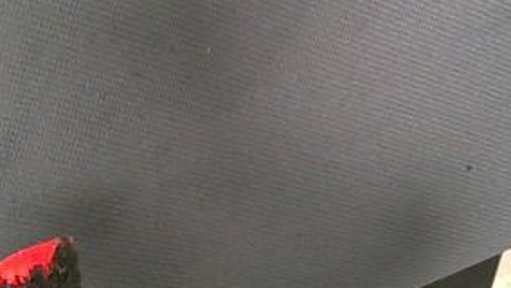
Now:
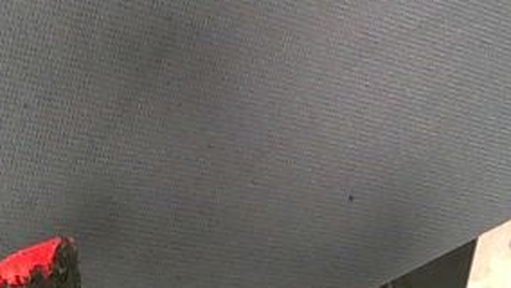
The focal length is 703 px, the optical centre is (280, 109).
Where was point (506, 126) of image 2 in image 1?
out of view
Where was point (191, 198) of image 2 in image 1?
[318, 156]
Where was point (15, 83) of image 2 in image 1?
[165, 27]
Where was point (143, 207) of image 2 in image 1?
[272, 162]
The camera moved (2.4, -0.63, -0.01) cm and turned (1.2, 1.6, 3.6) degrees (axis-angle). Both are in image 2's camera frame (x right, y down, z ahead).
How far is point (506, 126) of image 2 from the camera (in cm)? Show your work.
Match in image 1: out of view, so can't triangulate
Depth by eye ≈ 17.5 cm
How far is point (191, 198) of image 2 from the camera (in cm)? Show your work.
Match in image 1: (318, 156)
Lens distortion: small
With the camera's turn undone = (318, 156) rotated by (-1.2, -1.6, -3.6) degrees = (302, 169)
Shift in x = 302 - 191 = 111 px
Pixels from centre = 302 - 280 = 22 px
Depth = (focal length × move right - pixels from centre × move ahead) / shift = (703 × 2.4 - 22 × (-0.01)) / 111 = (1687.2 - (-0.22)) / 111 = 1687.42 / 111 = 15.2 cm
